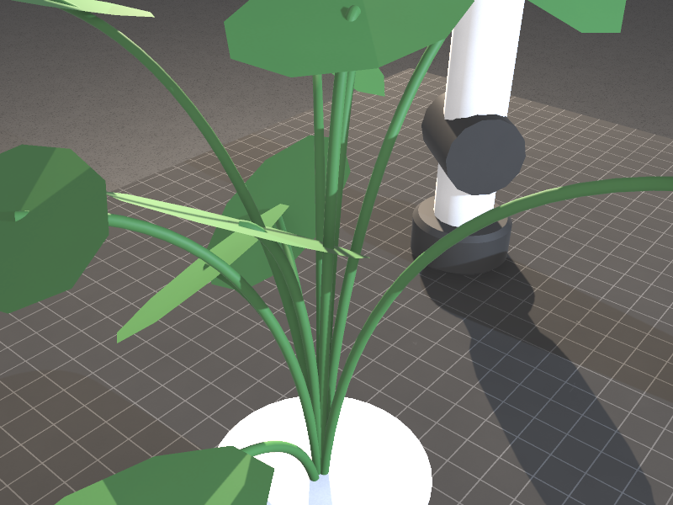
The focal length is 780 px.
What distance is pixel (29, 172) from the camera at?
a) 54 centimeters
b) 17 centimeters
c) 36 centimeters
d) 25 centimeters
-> d
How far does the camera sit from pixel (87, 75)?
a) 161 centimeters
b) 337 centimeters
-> b
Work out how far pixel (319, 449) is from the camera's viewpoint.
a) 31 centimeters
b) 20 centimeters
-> a
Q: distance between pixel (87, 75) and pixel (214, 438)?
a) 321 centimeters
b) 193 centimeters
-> a
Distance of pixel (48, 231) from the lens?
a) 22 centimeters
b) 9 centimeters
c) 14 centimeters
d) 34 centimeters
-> a
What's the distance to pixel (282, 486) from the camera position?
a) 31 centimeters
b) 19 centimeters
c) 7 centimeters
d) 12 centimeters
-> a
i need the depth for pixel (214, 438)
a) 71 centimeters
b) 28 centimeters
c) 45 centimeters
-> c
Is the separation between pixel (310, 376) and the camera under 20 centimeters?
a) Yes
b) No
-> b
